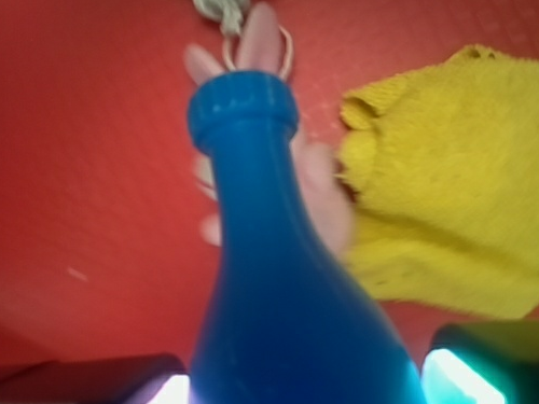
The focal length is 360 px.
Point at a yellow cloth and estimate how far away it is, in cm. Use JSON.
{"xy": [463, 153], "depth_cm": 11.0}
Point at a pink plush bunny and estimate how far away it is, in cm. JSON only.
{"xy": [326, 199], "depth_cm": 11.3}
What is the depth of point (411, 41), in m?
0.132
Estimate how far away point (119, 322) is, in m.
0.159
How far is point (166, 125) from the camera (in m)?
0.143
